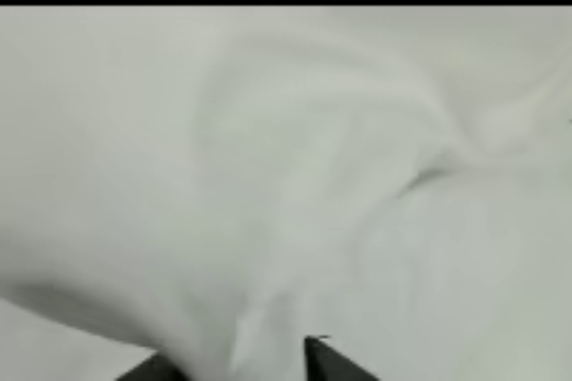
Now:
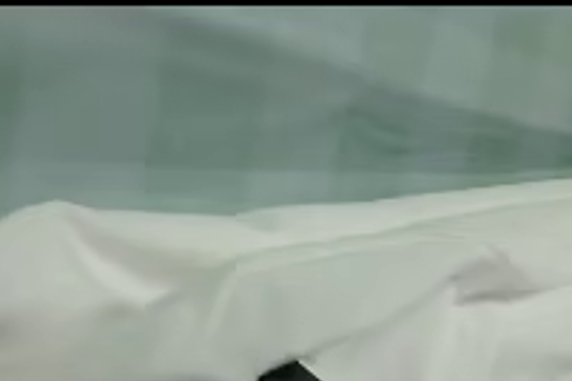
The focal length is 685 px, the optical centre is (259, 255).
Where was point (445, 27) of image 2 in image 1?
out of view
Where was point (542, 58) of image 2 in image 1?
out of view
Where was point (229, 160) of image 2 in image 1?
out of view
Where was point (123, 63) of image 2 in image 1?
out of view
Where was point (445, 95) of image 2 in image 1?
out of view
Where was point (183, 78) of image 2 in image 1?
out of view
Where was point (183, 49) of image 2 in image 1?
out of view
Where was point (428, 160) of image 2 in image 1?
out of view
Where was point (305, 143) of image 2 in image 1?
out of view
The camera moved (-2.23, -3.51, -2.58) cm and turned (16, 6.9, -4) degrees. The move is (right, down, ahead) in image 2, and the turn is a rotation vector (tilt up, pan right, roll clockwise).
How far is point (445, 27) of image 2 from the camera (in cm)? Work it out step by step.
Same point in image 1: out of view, so can't triangulate
Depth by eye ≈ 27.0 cm
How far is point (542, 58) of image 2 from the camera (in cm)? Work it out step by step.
Same point in image 1: out of view, so can't triangulate
Depth by eye ≈ 31.6 cm
